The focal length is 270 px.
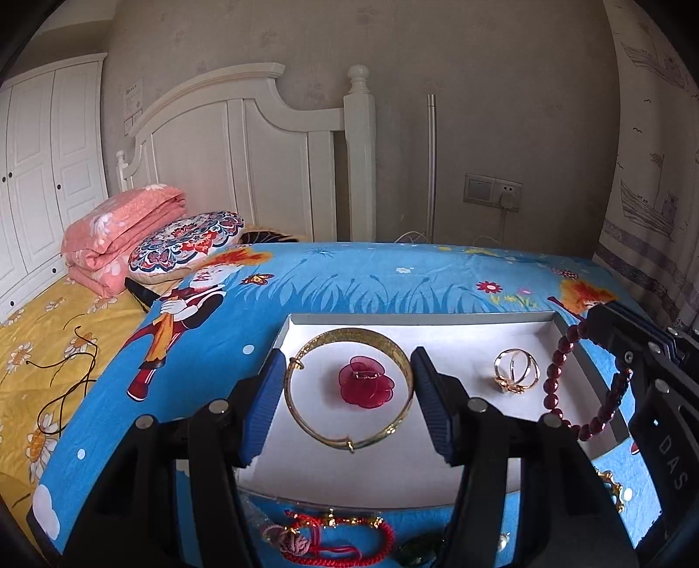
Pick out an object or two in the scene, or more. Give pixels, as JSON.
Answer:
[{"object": "gold bangle", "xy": [348, 388]}]

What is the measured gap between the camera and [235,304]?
1.075 ft

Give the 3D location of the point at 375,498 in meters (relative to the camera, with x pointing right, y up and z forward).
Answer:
(0.017, -0.136, 0.134)

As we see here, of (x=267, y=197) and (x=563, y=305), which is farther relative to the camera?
(x=267, y=197)

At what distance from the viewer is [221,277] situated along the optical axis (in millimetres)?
381

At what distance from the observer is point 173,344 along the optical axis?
0.263m

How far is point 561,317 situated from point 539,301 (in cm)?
9.5

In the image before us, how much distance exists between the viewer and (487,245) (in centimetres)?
74.5

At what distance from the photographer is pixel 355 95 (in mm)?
596

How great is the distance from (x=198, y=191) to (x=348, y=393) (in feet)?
3.628

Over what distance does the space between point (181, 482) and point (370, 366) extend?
0.181m

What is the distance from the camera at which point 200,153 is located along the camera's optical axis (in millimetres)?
866

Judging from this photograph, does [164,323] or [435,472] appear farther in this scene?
[164,323]

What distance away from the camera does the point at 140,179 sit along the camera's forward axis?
3.492ft

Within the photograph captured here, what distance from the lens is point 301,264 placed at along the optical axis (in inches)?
15.82

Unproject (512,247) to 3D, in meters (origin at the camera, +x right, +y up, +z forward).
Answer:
(0.506, 0.124, 0.718)

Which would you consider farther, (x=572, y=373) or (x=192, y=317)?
(x=192, y=317)

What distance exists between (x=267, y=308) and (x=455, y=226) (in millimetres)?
642
